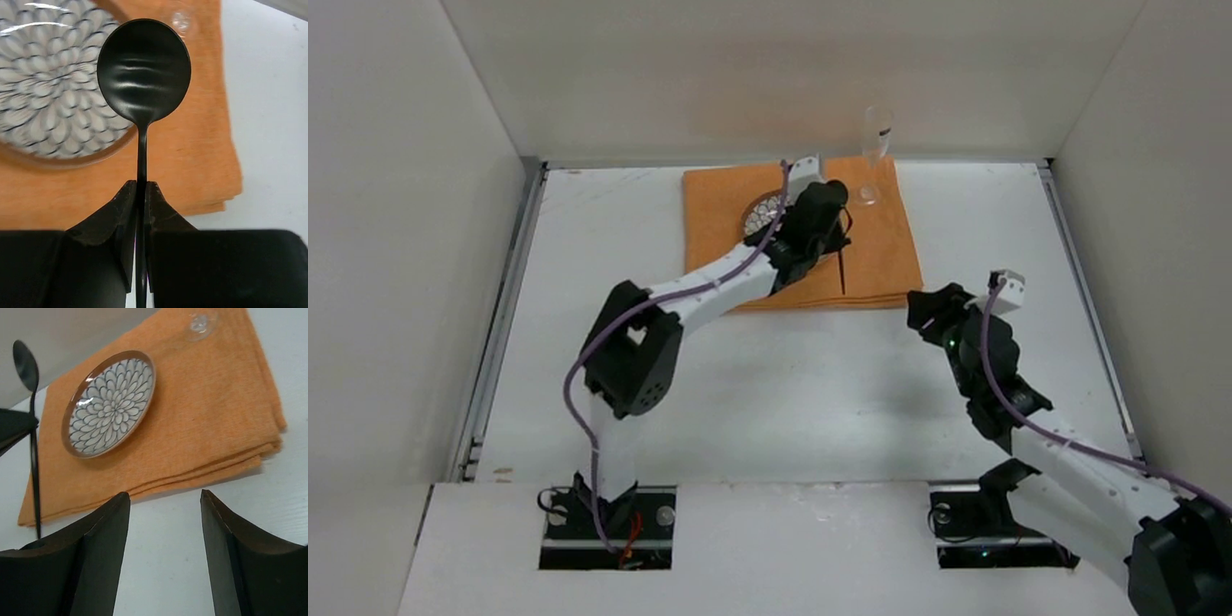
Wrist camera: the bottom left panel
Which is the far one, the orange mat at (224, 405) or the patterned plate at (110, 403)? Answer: patterned plate
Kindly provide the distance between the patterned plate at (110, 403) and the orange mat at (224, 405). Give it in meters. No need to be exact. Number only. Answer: 0.23
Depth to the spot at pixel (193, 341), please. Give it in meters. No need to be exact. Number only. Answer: 0.40
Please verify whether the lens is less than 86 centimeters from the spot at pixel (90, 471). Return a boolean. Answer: true
